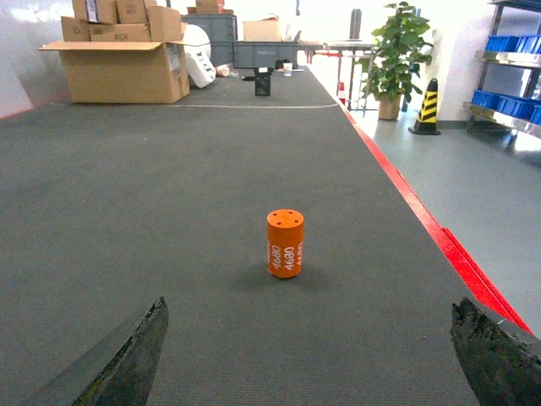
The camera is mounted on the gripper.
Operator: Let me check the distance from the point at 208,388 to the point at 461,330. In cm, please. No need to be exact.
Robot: 26 centimetres
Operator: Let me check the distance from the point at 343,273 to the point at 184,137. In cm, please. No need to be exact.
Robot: 73 centimetres
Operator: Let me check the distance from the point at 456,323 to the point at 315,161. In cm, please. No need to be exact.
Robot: 75 centimetres
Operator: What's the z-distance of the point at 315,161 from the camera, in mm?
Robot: 831 millimetres
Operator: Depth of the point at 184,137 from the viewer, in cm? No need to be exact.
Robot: 101 centimetres
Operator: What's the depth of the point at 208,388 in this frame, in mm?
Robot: 299 millimetres
